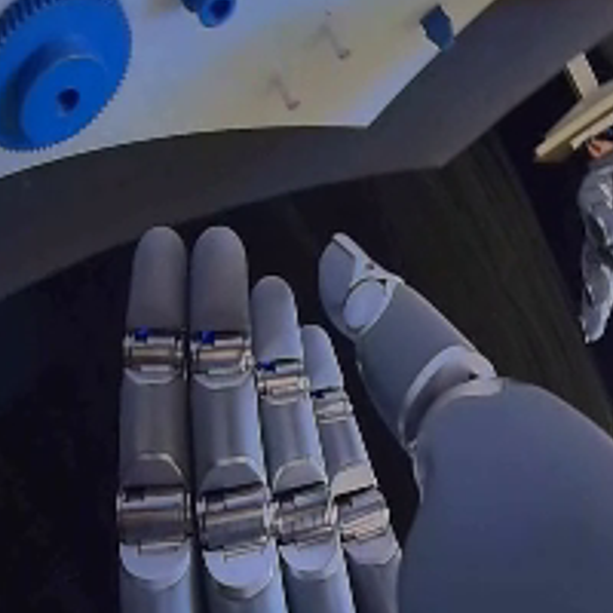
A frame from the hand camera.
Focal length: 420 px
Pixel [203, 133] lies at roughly 28 centimetres from the camera.
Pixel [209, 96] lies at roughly 24 centimetres from the camera.
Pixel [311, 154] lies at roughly 42 centimetres from the camera.
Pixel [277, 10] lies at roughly 21 centimetres from the camera.
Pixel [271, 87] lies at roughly 27 centimetres from the camera.
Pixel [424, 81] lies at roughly 40 centimetres from the camera.
